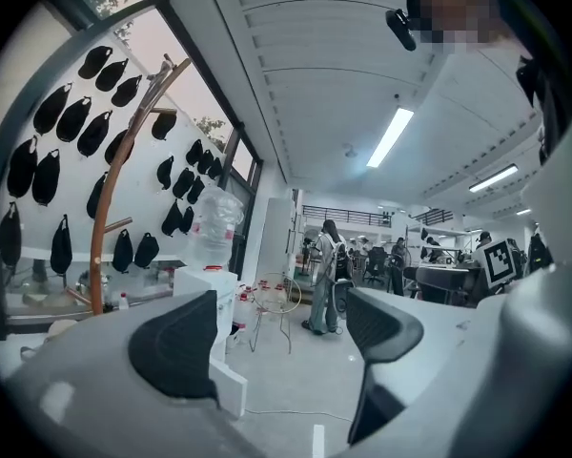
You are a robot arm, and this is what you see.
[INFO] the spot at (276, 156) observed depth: 8.2 feet
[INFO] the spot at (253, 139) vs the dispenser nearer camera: the dispenser
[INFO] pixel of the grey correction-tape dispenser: grey correction-tape dispenser not visible
